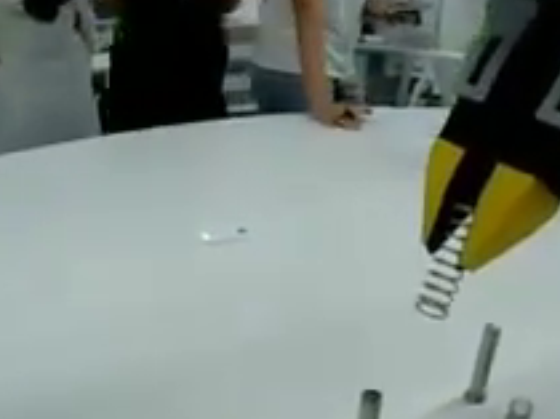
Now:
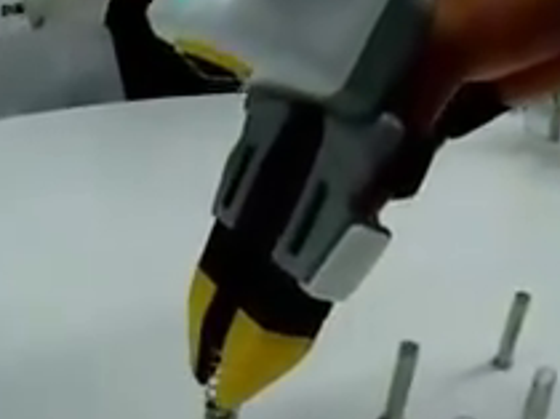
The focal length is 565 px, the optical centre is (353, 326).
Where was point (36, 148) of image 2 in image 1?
[7, 191]
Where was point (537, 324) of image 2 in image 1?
[508, 353]
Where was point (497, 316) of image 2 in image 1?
[467, 350]
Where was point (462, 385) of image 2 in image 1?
out of view
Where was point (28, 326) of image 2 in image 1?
out of view
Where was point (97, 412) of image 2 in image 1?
out of view
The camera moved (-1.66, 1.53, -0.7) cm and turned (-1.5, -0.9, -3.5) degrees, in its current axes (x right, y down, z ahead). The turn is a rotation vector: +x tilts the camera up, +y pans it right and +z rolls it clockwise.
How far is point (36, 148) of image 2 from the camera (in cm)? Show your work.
Match in image 1: (7, 191)
Lens distortion: too large to triangulate
Estimated depth ≈ 73.2 cm
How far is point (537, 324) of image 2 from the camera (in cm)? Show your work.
Match in image 1: (508, 353)
Lens distortion: too large to triangulate
Estimated depth ≈ 45.6 cm
